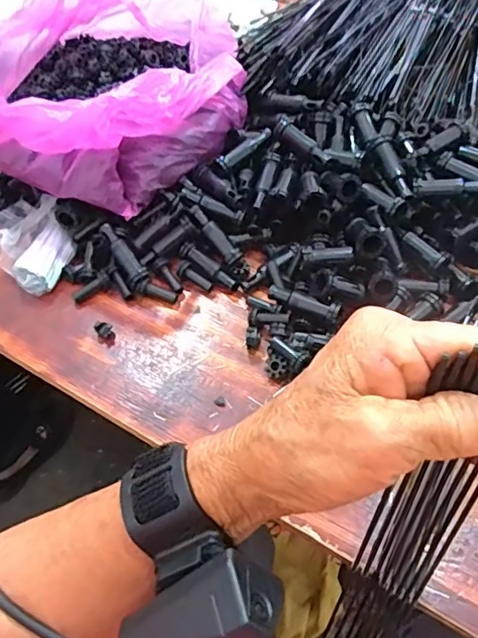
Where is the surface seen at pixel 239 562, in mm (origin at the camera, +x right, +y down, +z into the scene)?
(0, 97, 212)

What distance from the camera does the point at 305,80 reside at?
1.850 ft

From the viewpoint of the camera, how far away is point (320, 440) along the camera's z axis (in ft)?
0.656

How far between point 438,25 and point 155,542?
0.703 m

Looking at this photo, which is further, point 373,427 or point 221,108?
point 221,108

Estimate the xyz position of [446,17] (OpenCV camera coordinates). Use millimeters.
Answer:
(265, -384, 693)

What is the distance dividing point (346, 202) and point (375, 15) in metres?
0.304

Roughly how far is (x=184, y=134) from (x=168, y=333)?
0.621ft

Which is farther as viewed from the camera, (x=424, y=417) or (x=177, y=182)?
(x=177, y=182)

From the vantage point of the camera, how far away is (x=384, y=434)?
0.188m

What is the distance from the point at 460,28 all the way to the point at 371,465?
0.703 m

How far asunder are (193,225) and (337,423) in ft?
1.142

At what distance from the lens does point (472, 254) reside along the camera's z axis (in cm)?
49.6

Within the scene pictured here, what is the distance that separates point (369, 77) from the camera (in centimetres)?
59.0

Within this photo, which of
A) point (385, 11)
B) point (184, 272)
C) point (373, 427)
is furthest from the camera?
point (385, 11)

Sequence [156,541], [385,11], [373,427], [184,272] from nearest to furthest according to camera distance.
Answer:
[373,427] → [156,541] → [184,272] → [385,11]

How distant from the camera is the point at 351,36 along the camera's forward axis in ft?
2.032

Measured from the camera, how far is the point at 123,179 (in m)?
0.515

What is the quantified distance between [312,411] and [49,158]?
0.413 metres

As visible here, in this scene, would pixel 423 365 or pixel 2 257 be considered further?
pixel 2 257

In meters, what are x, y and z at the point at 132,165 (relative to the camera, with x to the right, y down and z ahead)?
(-0.101, -0.145, 0.513)

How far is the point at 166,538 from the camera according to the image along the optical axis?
0.236 meters

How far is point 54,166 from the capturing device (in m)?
0.511
